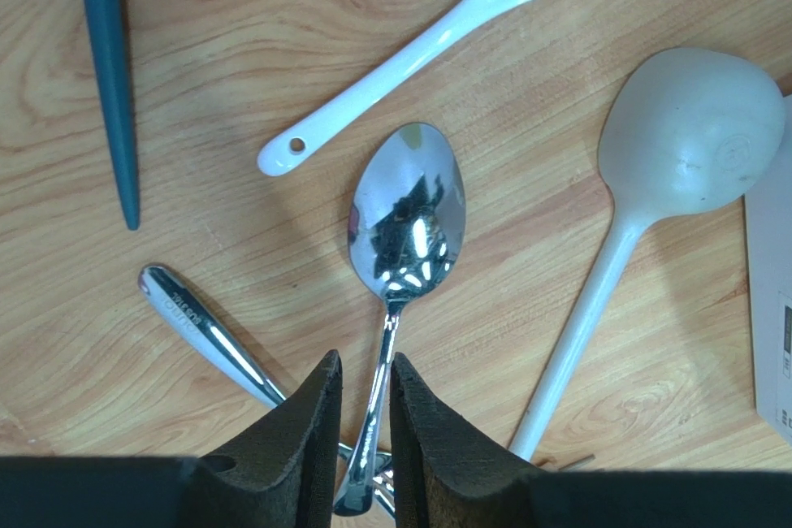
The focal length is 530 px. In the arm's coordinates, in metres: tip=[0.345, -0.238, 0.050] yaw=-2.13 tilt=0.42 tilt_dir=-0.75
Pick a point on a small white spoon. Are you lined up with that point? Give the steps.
Small white spoon: pixel (378, 86)
Where the gripper would land: (357, 301)
Error right in the picture: about 0.005 m
Error up in the picture: about 0.071 m
Picture right, in the arm's axes = (cos(yaw), sin(yaw)) = (cos(-2.13), sin(-2.13)) = (-0.531, -0.848)
Picture up, in the arm's axes = (-sin(yaw), cos(yaw)) = (0.848, -0.531)
Move = error right * picture right + error up * picture up = 0.005 * (-0.531, -0.848) + 0.071 * (0.848, -0.531) = (0.058, -0.042) m
Target = tip + move = (0.345, -0.238) + (0.058, -0.042) = (0.403, -0.280) m
Length of the move = sqrt(0.058^2 + (-0.042)^2) = 0.072 m
Lined up (within 0.02 m)? 0.072 >= 0.02, so no
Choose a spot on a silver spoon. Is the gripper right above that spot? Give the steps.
Silver spoon: pixel (406, 225)
Where the gripper would land: (357, 301)
Error right in the picture: about 0.013 m
Error up in the picture: about 0.033 m
Picture right, in the arm's axes = (cos(yaw), sin(yaw)) = (cos(-2.13), sin(-2.13)) = (-0.531, -0.848)
Picture up, in the arm's axes = (-sin(yaw), cos(yaw)) = (0.848, -0.531)
Move = error right * picture right + error up * picture up = 0.013 * (-0.531, -0.848) + 0.033 * (0.848, -0.531) = (0.021, -0.029) m
Target = tip + move = (0.345, -0.238) + (0.021, -0.029) = (0.366, -0.267) m
Length of the move = sqrt(0.021^2 + (-0.029)^2) = 0.036 m
Lined up (within 0.02 m)? 0.036 >= 0.02, so no
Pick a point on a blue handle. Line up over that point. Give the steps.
Blue handle: pixel (112, 98)
Where the gripper would land: (357, 301)
Error right in the picture: about -0.067 m
Error up in the picture: about 0.067 m
Picture right, in the arm's axes = (cos(yaw), sin(yaw)) = (cos(-2.13), sin(-2.13)) = (-0.531, -0.848)
Picture up, in the arm's axes = (-sin(yaw), cos(yaw)) = (0.848, -0.531)
Move = error right * picture right + error up * picture up = -0.067 * (-0.531, -0.848) + 0.067 * (0.848, -0.531) = (0.092, 0.021) m
Target = tip + move = (0.345, -0.238) + (0.092, 0.021) = (0.437, -0.217) m
Length of the move = sqrt(0.092^2 + 0.021^2) = 0.094 m
Already lined up (within 0.02 m)? 0.094 >= 0.02, so no
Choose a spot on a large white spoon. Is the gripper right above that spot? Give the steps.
Large white spoon: pixel (683, 135)
Where the gripper would land: (357, 301)
Error right in the picture: about 0.086 m
Error up in the picture: about 0.060 m
Picture right, in the arm's axes = (cos(yaw), sin(yaw)) = (cos(-2.13), sin(-2.13)) = (-0.531, -0.848)
Picture up, in the arm's axes = (-sin(yaw), cos(yaw)) = (0.848, -0.531)
Move = error right * picture right + error up * picture up = 0.086 * (-0.531, -0.848) + 0.060 * (0.848, -0.531) = (0.005, -0.105) m
Target = tip + move = (0.345, -0.238) + (0.005, -0.105) = (0.350, -0.343) m
Length of the move = sqrt(0.005^2 + (-0.105)^2) = 0.105 m
Lined up (within 0.02 m)? 0.105 >= 0.02, so no
